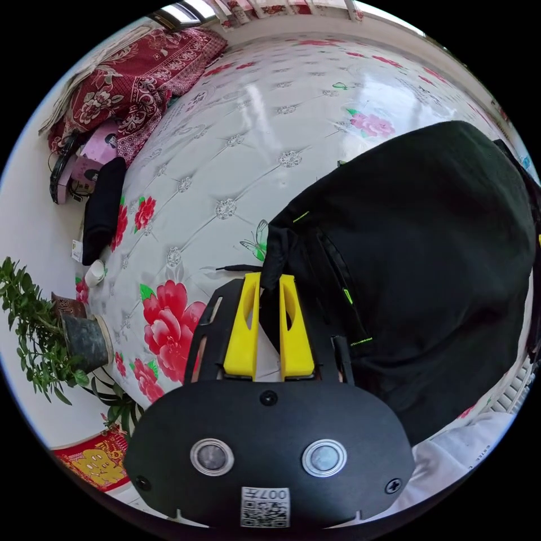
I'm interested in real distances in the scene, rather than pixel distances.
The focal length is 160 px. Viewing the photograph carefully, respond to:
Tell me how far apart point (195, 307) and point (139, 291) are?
0.520 ft

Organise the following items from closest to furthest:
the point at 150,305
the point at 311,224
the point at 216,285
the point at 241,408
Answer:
1. the point at 241,408
2. the point at 311,224
3. the point at 216,285
4. the point at 150,305

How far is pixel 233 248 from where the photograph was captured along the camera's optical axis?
199 millimetres

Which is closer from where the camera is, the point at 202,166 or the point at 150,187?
the point at 202,166

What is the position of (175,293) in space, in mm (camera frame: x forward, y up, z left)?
(220, -28, 150)

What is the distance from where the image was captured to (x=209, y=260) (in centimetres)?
20.6

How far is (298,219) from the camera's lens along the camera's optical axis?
6.76 inches

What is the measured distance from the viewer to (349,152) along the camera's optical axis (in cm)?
16.7

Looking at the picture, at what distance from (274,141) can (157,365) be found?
0.454 m

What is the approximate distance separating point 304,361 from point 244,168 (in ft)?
0.811

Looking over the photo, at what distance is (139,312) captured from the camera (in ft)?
0.810

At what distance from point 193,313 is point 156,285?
9.7cm

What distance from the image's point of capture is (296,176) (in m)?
0.184

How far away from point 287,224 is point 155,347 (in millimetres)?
318

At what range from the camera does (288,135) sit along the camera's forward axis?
189 mm

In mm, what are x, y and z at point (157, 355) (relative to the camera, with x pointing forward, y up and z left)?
(234, -156, 220)

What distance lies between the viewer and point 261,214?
0.631 feet

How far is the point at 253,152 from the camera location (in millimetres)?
201

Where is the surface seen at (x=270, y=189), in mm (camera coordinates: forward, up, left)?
(191, 114, 2)

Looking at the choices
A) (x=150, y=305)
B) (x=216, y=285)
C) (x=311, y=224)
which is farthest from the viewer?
(x=150, y=305)

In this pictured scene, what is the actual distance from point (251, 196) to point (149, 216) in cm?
22.8

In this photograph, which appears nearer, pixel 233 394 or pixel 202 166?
pixel 233 394
